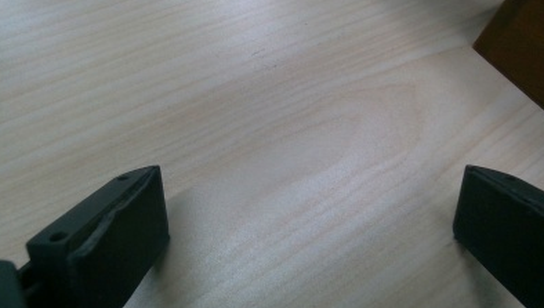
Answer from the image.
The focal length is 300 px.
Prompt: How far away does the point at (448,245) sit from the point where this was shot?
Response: about 9.4 cm

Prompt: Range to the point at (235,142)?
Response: about 11.3 cm

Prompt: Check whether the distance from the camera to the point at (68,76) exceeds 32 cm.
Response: nope

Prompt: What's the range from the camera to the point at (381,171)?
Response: about 10.6 cm

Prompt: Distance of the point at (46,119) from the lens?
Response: about 12.0 cm

